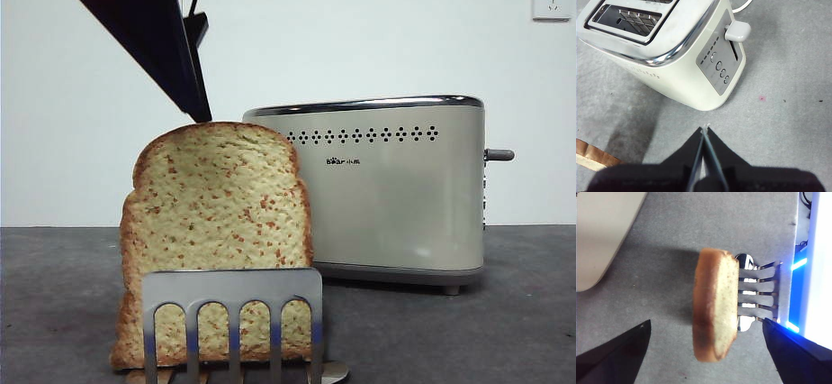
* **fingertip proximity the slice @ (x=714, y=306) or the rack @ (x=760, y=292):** The slice
